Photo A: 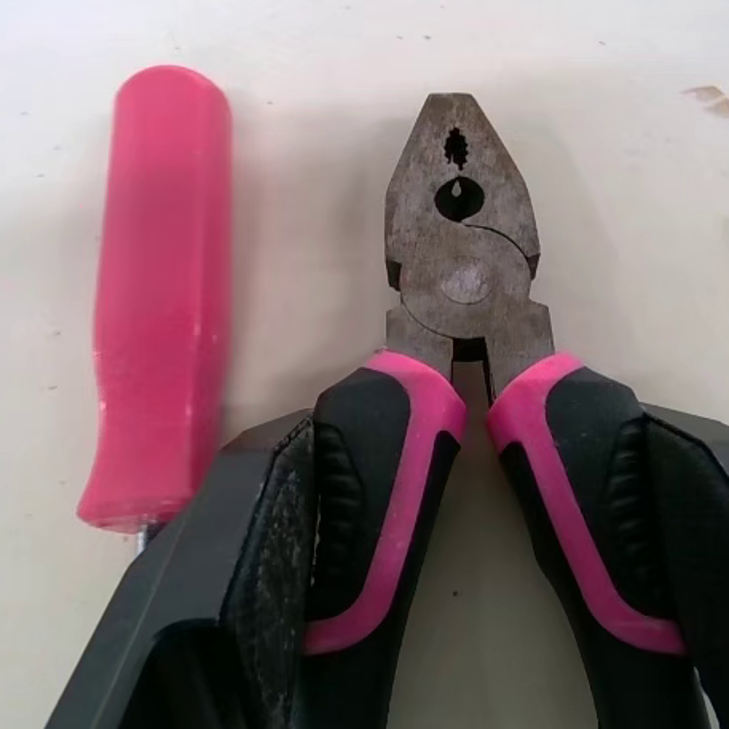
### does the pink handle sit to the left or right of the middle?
Left

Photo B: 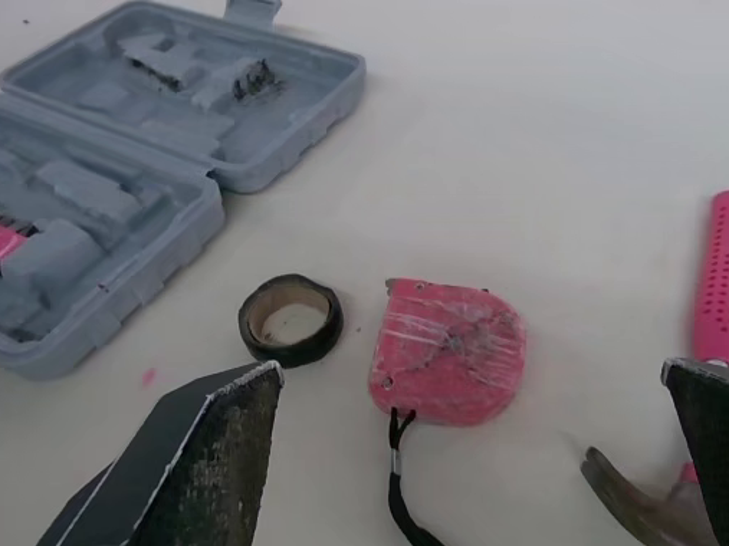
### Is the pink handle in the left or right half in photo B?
Right

